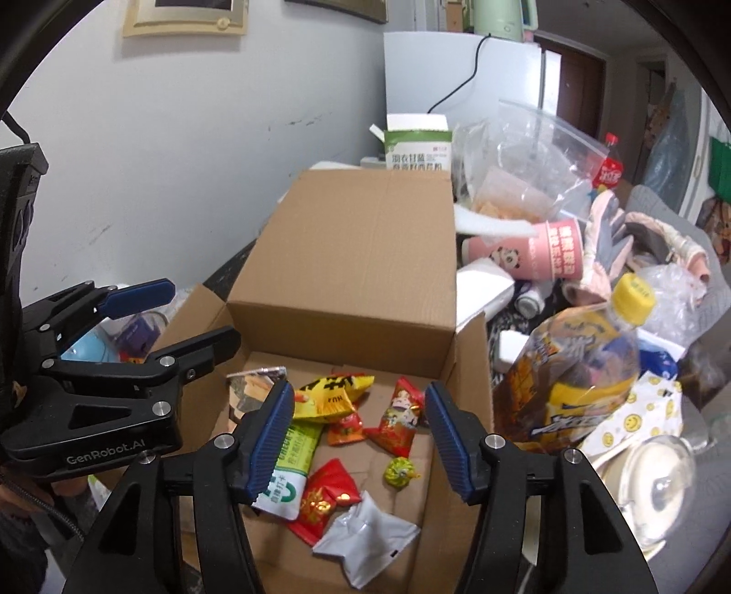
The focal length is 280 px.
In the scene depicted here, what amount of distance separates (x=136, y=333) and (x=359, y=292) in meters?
0.311

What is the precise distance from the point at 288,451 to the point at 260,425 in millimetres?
167

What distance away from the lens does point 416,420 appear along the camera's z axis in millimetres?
236

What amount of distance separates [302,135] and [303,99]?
95mm

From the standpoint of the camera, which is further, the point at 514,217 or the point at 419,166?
the point at 419,166

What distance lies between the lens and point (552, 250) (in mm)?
292

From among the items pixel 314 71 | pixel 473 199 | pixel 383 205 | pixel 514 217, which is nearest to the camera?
pixel 383 205

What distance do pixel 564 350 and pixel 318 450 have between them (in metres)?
0.227

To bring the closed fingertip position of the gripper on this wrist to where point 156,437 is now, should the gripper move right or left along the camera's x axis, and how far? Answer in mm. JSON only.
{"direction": "left", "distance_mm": 71}

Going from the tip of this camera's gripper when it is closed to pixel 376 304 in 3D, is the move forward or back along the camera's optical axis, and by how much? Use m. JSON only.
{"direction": "forward", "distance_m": 0.126}

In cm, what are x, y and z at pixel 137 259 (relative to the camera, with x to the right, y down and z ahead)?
(-33.8, -8.0, 32.6)

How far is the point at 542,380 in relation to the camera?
15.7 cm

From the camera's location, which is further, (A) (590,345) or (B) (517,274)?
(B) (517,274)

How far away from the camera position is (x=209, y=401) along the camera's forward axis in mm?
255

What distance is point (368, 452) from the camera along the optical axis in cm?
24.5

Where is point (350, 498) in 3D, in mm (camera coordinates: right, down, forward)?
(-7, 155, 197)

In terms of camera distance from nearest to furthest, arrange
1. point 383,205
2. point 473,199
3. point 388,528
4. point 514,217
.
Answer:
point 388,528 < point 383,205 < point 514,217 < point 473,199

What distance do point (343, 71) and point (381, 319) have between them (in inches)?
29.41

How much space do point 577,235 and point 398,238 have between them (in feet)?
0.777

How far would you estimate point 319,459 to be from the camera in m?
0.240

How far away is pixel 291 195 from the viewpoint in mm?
361

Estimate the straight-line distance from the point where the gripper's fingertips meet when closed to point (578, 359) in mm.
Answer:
138

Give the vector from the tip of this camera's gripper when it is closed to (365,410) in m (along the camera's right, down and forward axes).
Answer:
(0.005, 0.063, 0.146)

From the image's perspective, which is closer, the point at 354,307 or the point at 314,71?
the point at 354,307

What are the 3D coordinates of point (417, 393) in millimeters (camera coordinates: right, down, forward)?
(54, 76, 250)

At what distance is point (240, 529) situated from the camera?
47 mm

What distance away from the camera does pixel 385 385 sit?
293mm
